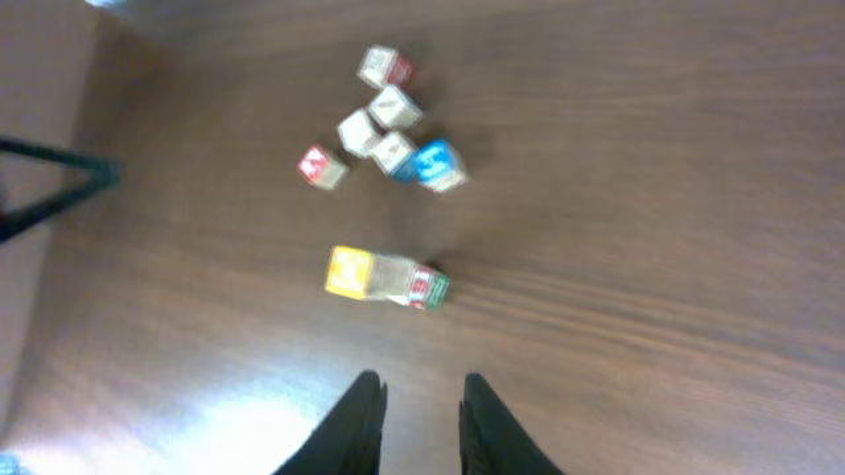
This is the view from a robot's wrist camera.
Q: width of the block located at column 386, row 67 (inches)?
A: 1.6 in.
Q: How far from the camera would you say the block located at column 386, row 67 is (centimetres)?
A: 41.5 cm.
